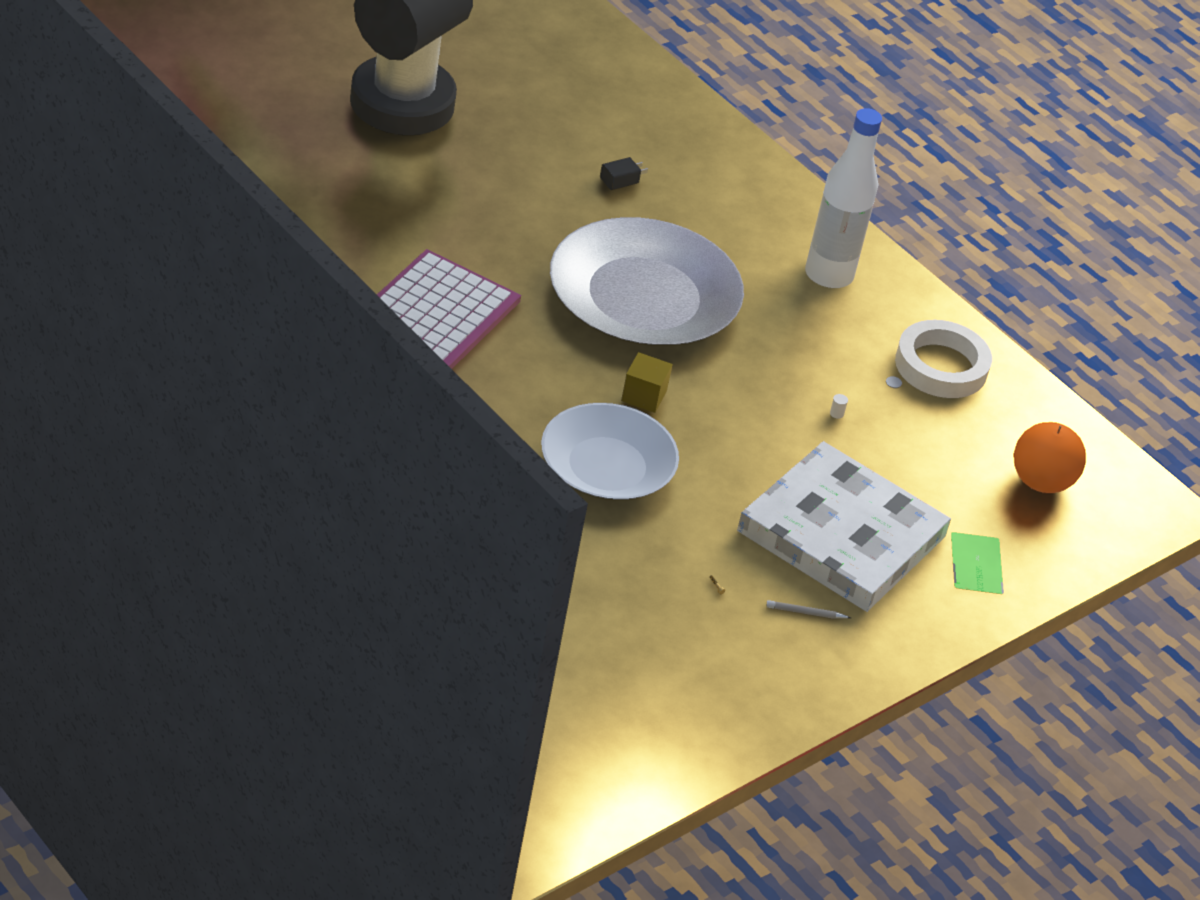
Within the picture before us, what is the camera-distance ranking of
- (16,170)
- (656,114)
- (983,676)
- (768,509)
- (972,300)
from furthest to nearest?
(972,300) > (983,676) > (656,114) > (768,509) > (16,170)

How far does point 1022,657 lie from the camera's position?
13.102ft

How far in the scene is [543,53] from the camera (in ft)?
12.094

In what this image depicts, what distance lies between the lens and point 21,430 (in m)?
3.122

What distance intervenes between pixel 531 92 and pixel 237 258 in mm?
1101

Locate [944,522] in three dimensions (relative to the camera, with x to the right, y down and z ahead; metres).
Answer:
(0.371, 0.078, 3.108)

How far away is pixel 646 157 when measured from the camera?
355.7cm

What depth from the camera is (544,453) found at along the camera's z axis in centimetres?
310.5

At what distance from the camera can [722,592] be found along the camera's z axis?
302.0 cm

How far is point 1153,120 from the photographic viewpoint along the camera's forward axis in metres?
4.990

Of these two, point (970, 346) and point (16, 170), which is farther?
point (970, 346)

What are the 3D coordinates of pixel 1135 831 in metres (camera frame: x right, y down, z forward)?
(0.703, 0.501, 3.789)

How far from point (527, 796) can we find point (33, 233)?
82.2cm

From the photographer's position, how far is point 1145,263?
468.9cm

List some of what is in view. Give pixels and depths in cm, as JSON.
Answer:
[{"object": "charger", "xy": [621, 173], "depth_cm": 348.9}, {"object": "bottle", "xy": [846, 207], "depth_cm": 334.0}]

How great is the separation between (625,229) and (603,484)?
1.399ft

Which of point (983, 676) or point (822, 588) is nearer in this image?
point (822, 588)

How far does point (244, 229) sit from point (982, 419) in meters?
1.061
